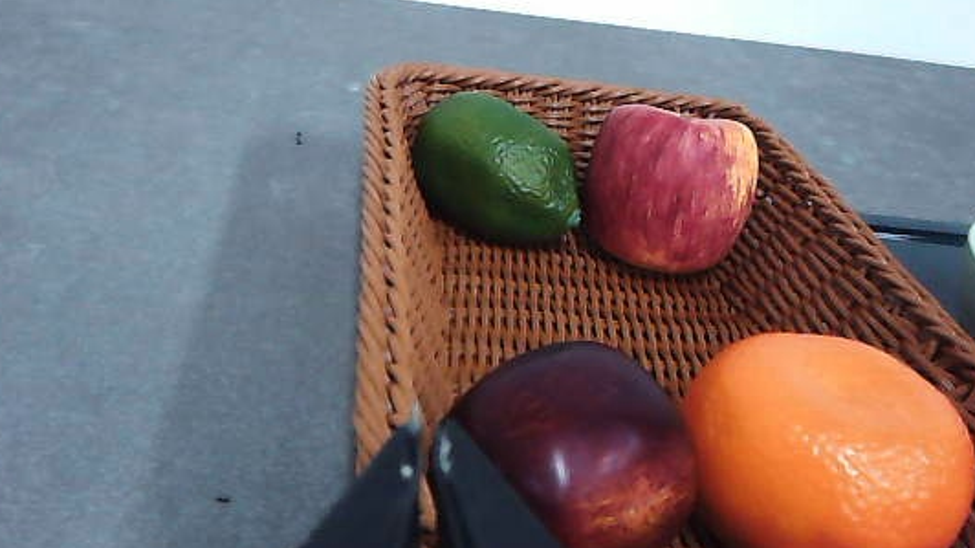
1. The red-yellow apple located at x=671, y=180 — how wide is it in reality?
[A] 14.1 centimeters
[B] 3.2 centimeters
[C] 6.7 centimeters
C
2. How wide should I open the fingers to get around the green avocado-like fruit?
[A] 15.9 centimeters
[B] 7.9 centimeters
B
3. For the log: distance between the green avocado-like fruit located at x=495, y=171 and the red-yellow apple located at x=671, y=180?
[A] 10.5 centimeters
[B] 4.9 centimeters
[C] 15.5 centimeters
[D] 7.2 centimeters
D
